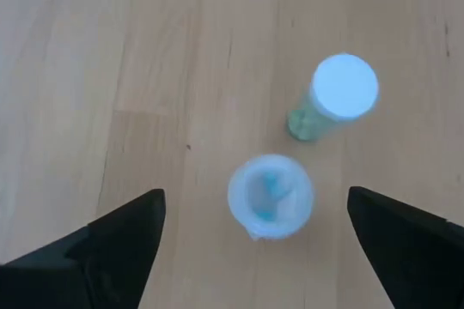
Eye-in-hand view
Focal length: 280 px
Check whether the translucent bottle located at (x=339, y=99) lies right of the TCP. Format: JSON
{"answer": true}
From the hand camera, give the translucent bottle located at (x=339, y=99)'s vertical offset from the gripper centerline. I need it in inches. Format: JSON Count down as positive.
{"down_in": -1.5}
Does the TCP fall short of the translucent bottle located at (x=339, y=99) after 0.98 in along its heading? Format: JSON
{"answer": false}
